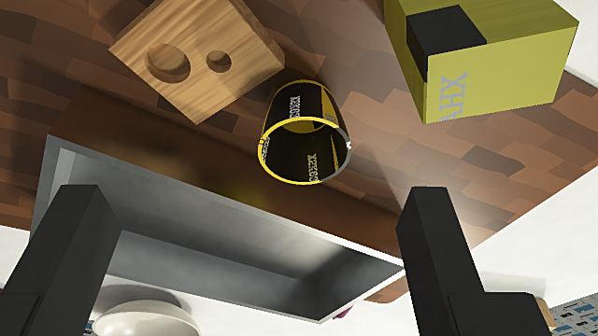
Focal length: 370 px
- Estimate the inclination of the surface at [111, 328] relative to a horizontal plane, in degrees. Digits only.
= 49
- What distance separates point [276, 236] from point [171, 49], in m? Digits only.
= 0.173
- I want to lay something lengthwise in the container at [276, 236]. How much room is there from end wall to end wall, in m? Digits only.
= 0.233
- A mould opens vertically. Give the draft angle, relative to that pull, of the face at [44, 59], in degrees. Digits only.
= 90
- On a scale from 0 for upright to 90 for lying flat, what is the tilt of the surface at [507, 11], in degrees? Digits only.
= 0
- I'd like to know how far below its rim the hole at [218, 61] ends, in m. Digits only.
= 0.007
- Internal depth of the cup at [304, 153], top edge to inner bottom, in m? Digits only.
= 0.037
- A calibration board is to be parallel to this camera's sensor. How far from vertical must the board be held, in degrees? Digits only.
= 44
